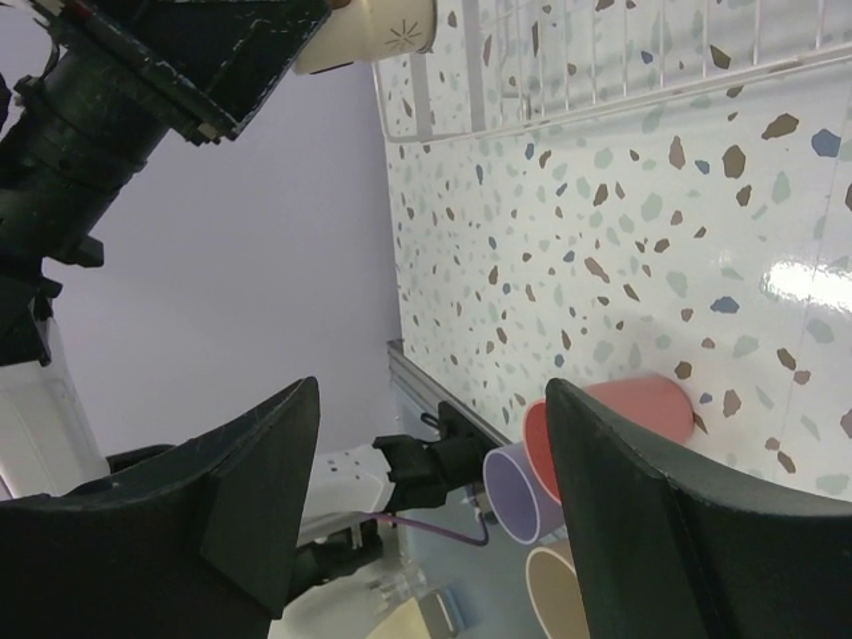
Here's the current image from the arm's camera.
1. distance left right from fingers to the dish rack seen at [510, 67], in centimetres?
Right by 6.7 centimetres
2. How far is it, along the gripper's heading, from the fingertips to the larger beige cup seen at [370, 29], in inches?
9.1 inches
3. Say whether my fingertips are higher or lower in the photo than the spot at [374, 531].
Higher
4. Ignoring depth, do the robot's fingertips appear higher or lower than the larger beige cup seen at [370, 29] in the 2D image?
Lower
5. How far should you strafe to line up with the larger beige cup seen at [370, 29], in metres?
Left by 0.036 metres
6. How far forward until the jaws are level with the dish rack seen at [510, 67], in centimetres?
39.8 centimetres
